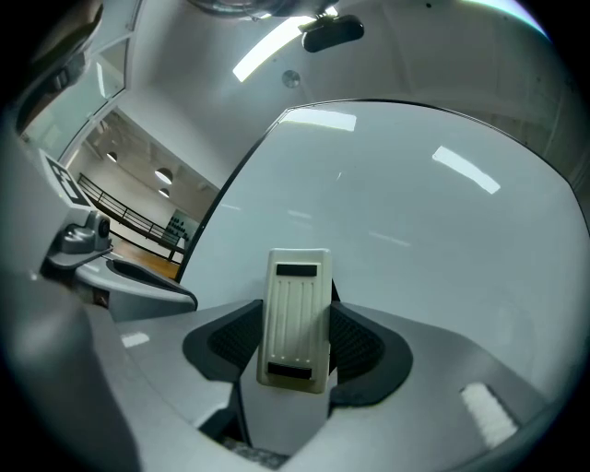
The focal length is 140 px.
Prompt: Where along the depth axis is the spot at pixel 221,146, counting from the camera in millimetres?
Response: 2043 mm

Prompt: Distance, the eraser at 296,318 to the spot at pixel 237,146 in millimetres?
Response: 2731 mm

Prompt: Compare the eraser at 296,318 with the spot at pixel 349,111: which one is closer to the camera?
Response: the eraser at 296,318

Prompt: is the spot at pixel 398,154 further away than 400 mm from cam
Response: no

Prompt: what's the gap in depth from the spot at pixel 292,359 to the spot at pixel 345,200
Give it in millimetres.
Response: 98 mm

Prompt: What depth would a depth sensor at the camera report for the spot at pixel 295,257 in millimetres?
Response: 104 mm

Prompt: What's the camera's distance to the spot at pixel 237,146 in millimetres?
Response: 2072 mm

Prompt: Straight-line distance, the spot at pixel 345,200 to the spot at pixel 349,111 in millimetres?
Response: 308 mm

